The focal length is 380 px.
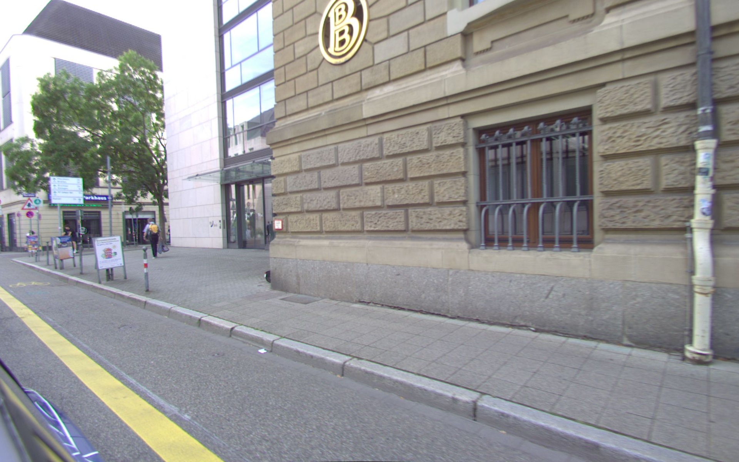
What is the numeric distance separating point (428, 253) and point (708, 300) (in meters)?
3.03

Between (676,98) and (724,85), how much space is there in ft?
1.13

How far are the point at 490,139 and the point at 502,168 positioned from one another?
41cm

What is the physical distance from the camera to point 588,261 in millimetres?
4224

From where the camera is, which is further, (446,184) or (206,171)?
(206,171)

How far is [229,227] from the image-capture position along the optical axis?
20568mm

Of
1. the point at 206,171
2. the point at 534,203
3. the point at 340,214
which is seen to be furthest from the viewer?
the point at 206,171

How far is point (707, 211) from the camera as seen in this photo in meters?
3.53

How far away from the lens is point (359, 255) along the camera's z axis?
21.2 feet

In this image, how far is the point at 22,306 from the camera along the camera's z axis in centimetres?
821

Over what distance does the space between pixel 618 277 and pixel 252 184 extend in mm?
17310

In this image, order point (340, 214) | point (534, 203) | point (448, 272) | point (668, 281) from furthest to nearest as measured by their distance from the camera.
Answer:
point (340, 214), point (448, 272), point (534, 203), point (668, 281)

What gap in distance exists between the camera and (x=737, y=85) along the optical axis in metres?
3.44

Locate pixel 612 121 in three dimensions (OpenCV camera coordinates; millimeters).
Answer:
(2688, -1134, 4140)

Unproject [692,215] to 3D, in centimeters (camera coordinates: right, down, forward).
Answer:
(315, -13, 368)

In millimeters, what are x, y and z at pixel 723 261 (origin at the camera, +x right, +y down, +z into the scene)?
(3169, 271, 3387)

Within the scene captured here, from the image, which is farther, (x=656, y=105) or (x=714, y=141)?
(x=656, y=105)

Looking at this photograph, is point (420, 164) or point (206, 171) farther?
point (206, 171)

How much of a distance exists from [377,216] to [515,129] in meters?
2.43

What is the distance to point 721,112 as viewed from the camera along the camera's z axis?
347 cm

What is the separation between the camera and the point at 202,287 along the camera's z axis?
8.81 meters

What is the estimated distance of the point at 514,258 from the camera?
15.6 ft

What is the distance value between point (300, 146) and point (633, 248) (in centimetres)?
568
